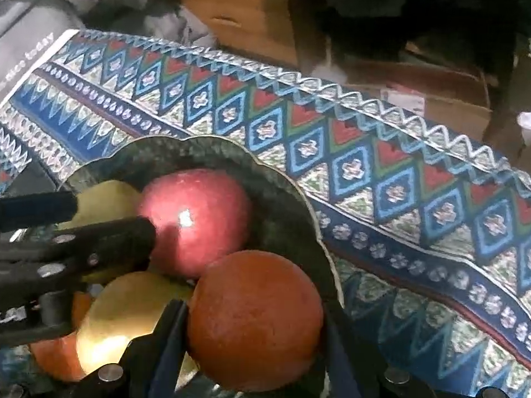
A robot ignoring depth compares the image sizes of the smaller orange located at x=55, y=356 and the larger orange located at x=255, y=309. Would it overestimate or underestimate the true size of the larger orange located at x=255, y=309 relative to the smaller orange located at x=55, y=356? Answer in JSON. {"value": "overestimate"}
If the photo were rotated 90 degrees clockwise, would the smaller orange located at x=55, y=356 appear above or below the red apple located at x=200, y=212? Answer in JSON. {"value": "above"}
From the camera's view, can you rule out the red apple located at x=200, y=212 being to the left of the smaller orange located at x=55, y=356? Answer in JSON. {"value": "yes"}
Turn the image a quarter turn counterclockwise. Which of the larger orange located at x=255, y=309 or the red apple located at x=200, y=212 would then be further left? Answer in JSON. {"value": "the red apple"}
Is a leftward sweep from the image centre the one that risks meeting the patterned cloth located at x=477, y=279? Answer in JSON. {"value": "no"}
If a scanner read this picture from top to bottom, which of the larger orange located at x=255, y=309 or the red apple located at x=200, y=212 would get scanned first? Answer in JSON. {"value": "the red apple"}
